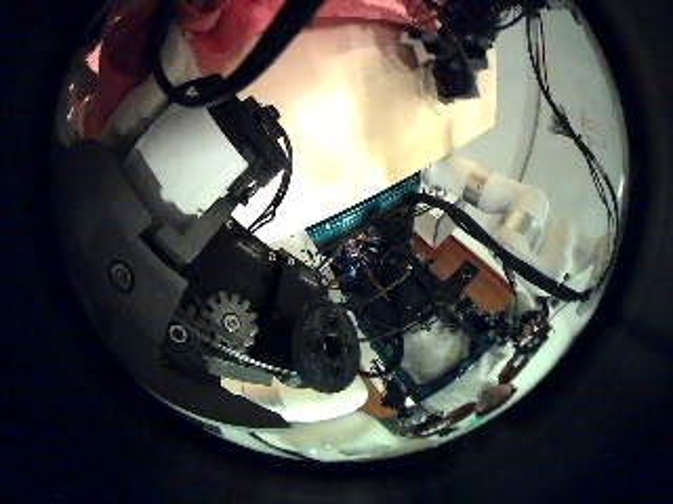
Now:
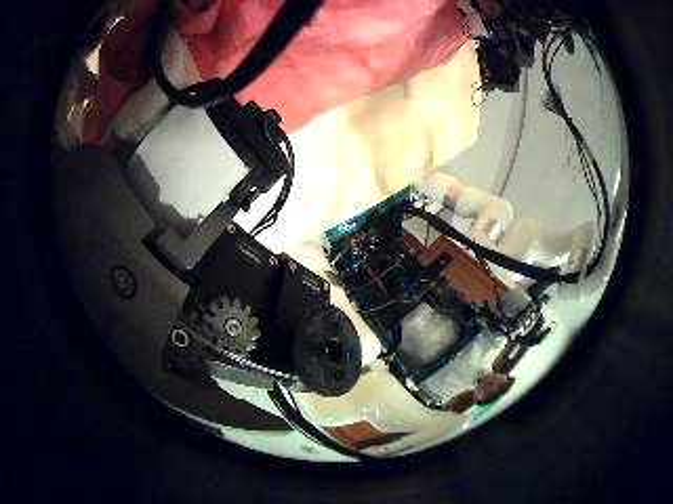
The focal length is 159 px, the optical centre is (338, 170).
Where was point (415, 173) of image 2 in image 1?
[427, 154]
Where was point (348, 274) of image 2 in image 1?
[344, 280]
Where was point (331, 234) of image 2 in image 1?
[316, 233]
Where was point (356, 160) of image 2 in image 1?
[342, 125]
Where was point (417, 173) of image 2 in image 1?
[429, 155]
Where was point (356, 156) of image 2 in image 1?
[342, 118]
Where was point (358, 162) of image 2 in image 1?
[346, 128]
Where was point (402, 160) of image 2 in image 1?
[410, 134]
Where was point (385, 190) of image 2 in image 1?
[388, 174]
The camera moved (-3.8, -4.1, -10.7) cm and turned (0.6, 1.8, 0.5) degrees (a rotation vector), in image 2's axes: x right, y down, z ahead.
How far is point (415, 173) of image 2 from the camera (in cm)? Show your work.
Match in image 1: (427, 154)
Lens distortion: too large to triangulate
Depth by eye: about 43.0 cm
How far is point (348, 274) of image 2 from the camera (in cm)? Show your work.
Match in image 1: (344, 280)
Lens distortion: too large to triangulate
Depth by eye: about 68.5 cm
